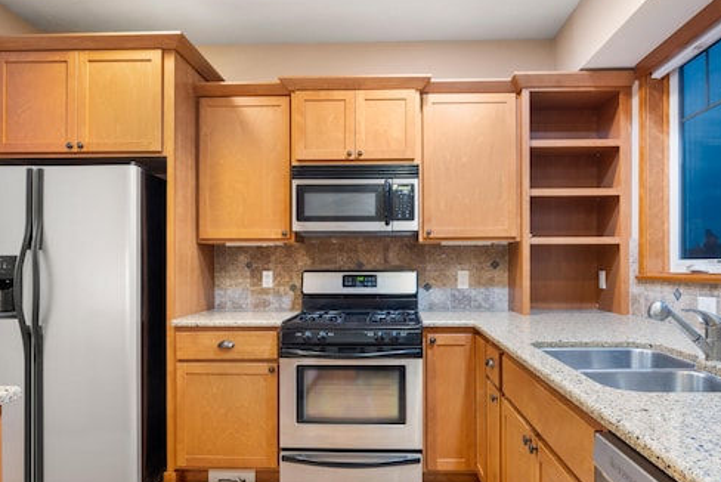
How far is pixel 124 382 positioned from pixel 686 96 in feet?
10.3

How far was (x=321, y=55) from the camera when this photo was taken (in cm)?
297

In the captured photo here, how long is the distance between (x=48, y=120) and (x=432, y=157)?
2.10 meters

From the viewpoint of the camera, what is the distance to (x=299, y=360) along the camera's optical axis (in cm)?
230

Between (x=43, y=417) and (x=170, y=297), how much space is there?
78 cm

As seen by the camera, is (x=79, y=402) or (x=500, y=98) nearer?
(x=79, y=402)

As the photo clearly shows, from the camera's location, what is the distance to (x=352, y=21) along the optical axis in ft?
8.85

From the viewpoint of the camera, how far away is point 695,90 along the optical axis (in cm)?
217

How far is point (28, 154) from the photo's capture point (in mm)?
2458

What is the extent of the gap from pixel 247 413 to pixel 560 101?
8.24ft

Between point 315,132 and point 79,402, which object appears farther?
point 315,132

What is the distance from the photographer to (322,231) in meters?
2.58

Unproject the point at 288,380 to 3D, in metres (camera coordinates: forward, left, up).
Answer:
(2.30, 0.37, -0.72)

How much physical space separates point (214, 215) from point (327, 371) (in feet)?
3.79

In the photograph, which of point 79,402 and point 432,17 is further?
point 432,17

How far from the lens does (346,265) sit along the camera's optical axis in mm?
2909

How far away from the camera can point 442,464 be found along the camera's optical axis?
2.28 metres

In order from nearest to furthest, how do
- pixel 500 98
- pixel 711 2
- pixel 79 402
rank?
1. pixel 711 2
2. pixel 79 402
3. pixel 500 98

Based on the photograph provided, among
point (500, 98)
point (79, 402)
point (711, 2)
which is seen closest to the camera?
point (711, 2)

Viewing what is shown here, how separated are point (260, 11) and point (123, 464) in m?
2.51

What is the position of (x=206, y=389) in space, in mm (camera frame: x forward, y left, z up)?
(2373, 811, -785)

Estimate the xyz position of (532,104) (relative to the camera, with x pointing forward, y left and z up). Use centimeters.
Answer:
(272, -106, 84)

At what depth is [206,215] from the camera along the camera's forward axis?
2.70 meters
